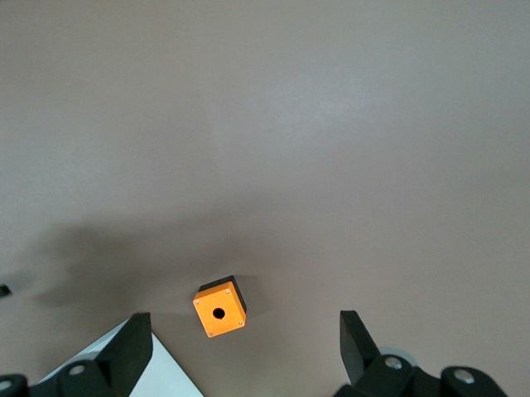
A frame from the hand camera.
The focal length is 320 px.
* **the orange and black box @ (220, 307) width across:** 8.6 cm
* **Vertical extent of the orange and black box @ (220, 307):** 6.3 cm
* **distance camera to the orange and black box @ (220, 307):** 56.7 cm
